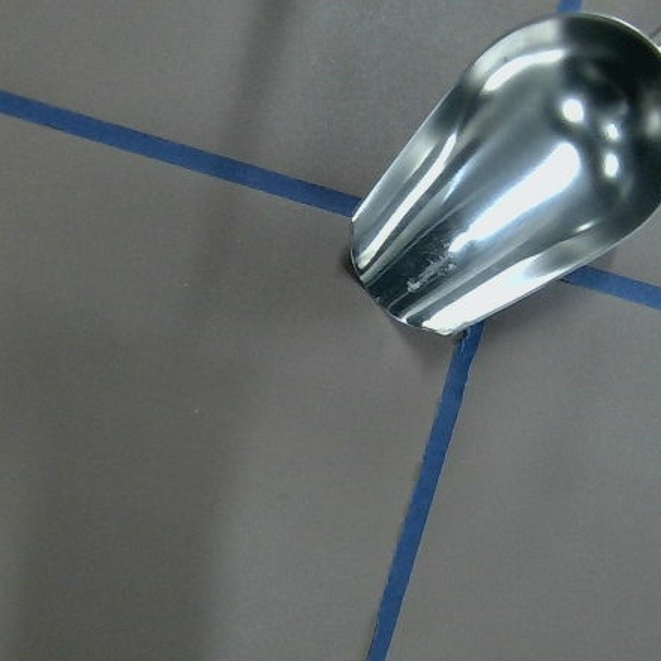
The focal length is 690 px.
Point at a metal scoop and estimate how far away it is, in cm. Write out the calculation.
Position in the image: (550, 150)
Edges: (465, 71), (647, 218)
Size in the image = sqrt((647 - 465)**2 + (218 - 71)**2) = 234 px
Physical size ~ 9.9 cm
Depth = focal length * physical size / size in the image = 690 * 9.9 / 234 = 29.2 cm
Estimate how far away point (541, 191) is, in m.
0.306
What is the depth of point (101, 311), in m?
0.321
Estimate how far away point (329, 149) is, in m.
0.323
